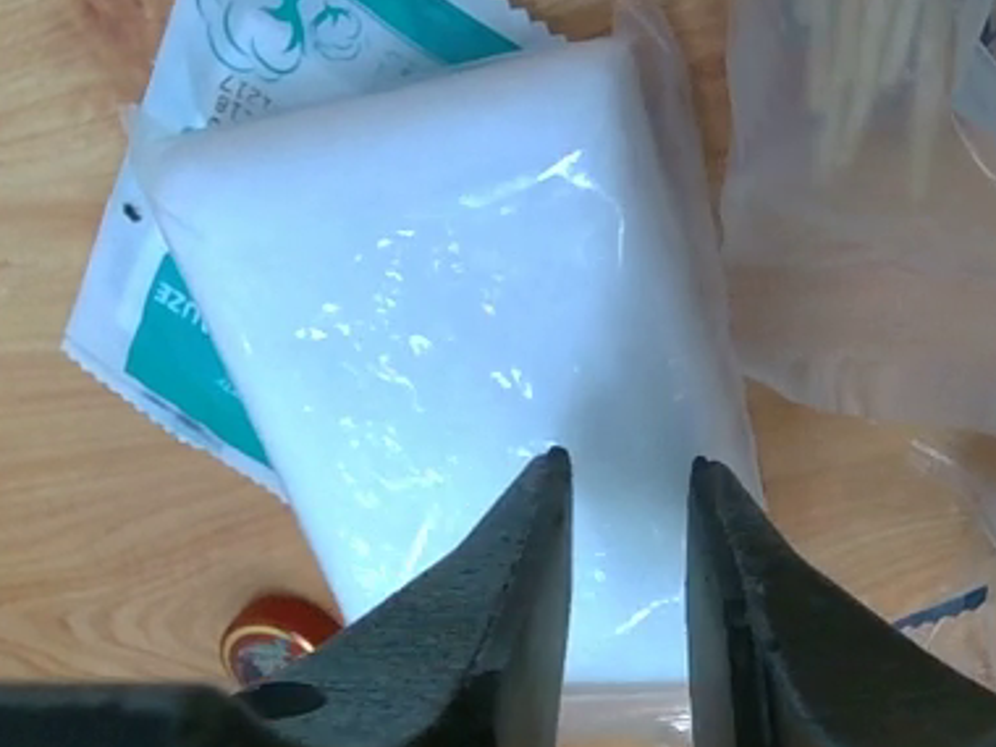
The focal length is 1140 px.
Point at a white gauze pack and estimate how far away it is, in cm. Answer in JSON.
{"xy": [441, 237], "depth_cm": 13.9}
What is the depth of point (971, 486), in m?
0.169
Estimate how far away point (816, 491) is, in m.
0.176
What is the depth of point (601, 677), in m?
0.166
